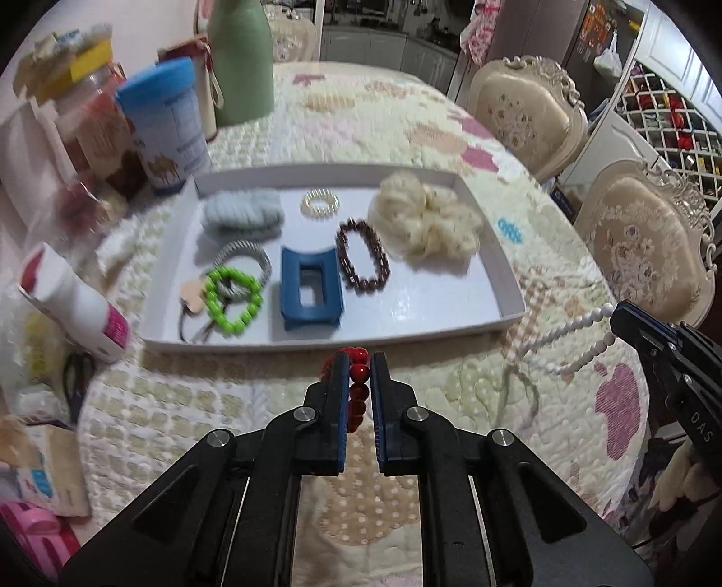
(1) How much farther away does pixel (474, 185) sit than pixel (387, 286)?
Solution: Approximately 11.3cm.
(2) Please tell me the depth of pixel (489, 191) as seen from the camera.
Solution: Approximately 36.8cm.
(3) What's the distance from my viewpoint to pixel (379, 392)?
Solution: Approximately 9.1cm.
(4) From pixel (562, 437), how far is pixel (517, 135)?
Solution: Approximately 88.0cm.
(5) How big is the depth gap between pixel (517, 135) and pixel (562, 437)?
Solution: Approximately 48.7cm.
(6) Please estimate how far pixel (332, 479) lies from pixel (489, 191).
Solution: Approximately 41.6cm.
